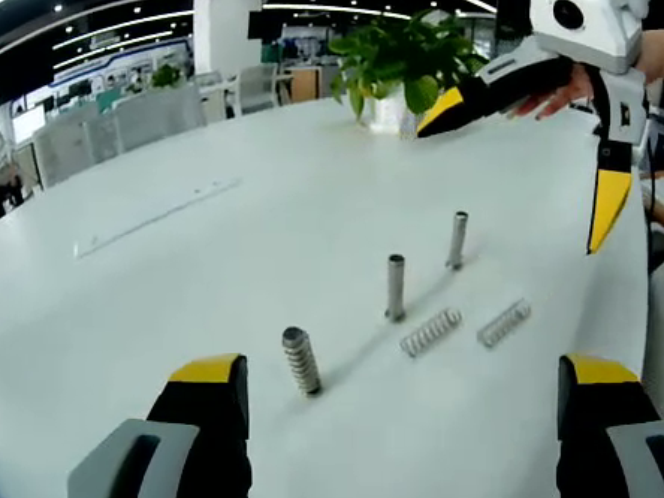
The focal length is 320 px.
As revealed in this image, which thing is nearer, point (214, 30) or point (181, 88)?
point (181, 88)

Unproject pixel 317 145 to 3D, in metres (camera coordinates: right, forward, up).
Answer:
(-0.034, 0.645, 0.216)

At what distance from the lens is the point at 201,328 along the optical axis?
252 millimetres

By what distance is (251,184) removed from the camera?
49.5 cm

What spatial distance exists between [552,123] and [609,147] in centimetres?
102.5

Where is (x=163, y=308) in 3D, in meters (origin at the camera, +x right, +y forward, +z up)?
(-0.165, 0.273, -0.059)

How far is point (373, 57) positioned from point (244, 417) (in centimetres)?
67.5

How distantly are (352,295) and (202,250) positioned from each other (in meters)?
0.189

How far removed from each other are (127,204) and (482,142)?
0.743 meters

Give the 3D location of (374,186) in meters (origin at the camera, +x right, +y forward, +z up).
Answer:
(0.062, 0.456, 0.092)

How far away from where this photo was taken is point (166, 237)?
1.255 ft

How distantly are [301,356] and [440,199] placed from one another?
314 millimetres

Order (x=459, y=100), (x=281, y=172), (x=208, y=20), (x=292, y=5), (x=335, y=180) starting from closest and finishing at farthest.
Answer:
(x=459, y=100) → (x=335, y=180) → (x=281, y=172) → (x=208, y=20) → (x=292, y=5)

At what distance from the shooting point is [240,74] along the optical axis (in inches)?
103.55

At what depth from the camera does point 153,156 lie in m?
0.738

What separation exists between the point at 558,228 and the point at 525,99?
20.8cm

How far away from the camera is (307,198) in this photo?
0.440m

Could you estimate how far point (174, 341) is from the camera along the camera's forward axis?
24.0cm

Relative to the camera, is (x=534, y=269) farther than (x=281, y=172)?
No

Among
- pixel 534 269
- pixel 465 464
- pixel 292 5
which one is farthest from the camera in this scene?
pixel 292 5

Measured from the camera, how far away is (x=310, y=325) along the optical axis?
0.249 metres

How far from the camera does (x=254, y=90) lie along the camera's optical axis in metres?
2.825

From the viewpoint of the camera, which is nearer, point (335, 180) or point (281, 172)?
point (335, 180)
